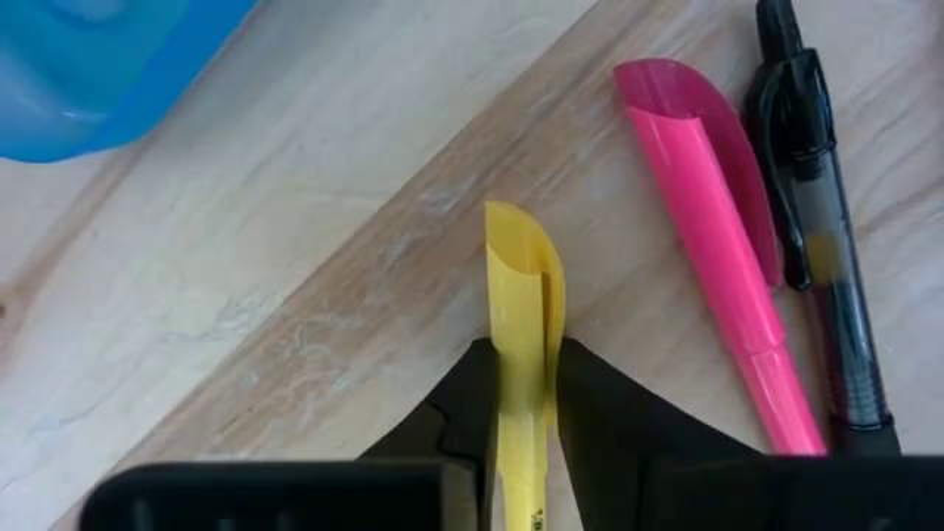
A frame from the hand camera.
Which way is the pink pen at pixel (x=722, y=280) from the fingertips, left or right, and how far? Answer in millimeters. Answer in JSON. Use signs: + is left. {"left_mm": -35}
